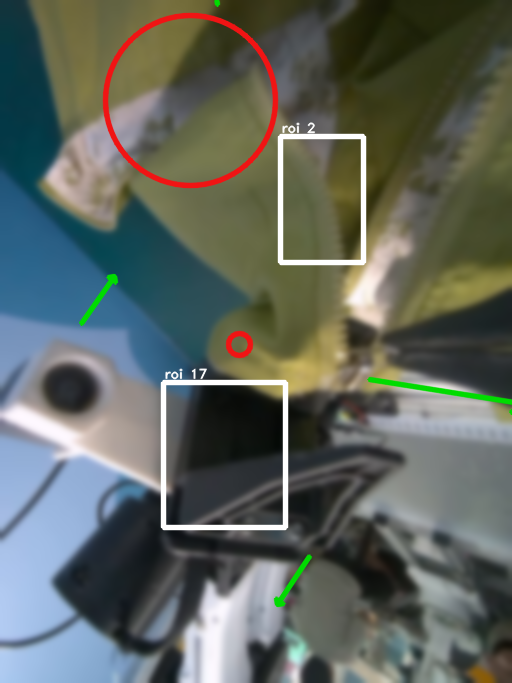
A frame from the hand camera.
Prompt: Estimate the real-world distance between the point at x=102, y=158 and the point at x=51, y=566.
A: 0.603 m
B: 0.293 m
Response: A

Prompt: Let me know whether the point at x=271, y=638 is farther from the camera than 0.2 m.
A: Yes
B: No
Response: A

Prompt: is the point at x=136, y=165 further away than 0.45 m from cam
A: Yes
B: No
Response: B

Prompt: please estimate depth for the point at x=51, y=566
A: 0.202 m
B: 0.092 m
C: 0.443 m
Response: C

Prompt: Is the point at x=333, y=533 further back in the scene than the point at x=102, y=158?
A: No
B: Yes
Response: A

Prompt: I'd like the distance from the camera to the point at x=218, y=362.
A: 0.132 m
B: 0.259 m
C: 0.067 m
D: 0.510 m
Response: A

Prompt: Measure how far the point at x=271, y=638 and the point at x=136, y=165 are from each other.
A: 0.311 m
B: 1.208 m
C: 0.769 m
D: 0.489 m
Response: D

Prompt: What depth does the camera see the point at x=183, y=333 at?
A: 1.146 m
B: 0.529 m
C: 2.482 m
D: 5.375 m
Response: B

